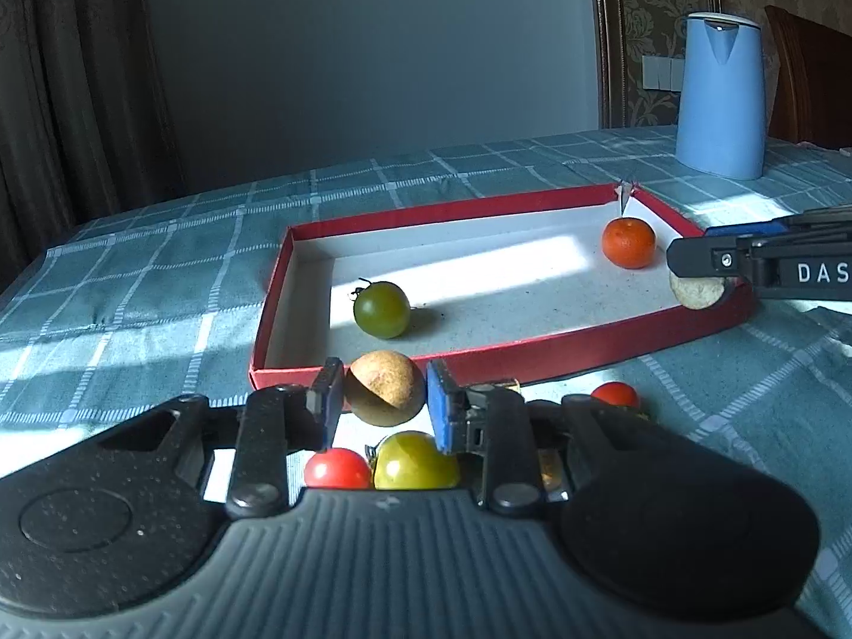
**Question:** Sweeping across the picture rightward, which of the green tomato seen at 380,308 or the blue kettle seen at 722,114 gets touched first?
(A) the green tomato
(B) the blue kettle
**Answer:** (A)

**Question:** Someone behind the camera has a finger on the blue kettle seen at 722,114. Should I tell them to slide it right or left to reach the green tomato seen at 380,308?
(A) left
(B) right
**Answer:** (A)

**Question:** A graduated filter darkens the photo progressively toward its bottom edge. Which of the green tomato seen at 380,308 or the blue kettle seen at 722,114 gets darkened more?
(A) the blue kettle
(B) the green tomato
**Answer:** (B)

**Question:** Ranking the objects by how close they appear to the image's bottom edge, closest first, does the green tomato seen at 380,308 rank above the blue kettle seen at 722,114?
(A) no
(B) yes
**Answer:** (B)

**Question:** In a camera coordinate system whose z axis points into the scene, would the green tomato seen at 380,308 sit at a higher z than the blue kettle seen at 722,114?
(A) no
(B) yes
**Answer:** (A)

